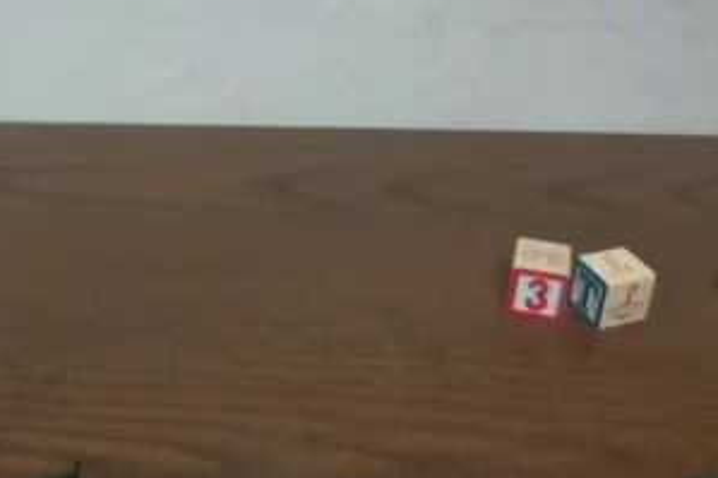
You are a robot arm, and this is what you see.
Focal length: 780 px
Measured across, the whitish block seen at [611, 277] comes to 4 cm.
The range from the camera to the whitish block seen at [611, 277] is 39 cm.
